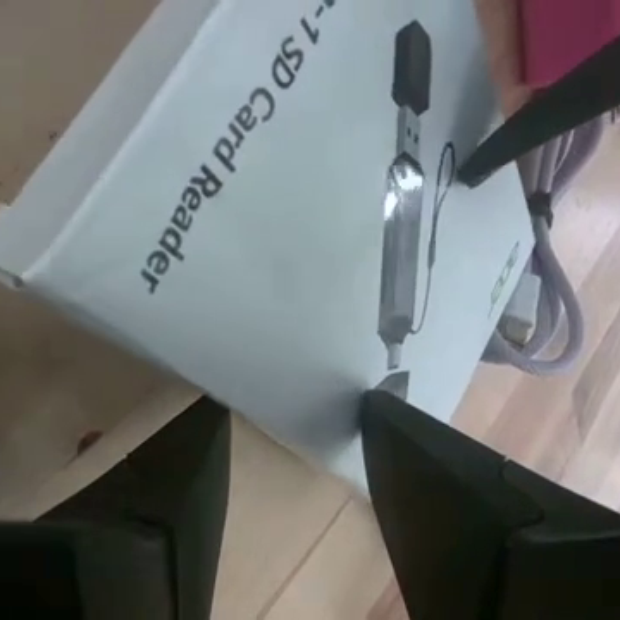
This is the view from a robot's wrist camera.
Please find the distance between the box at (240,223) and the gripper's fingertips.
4.3 cm
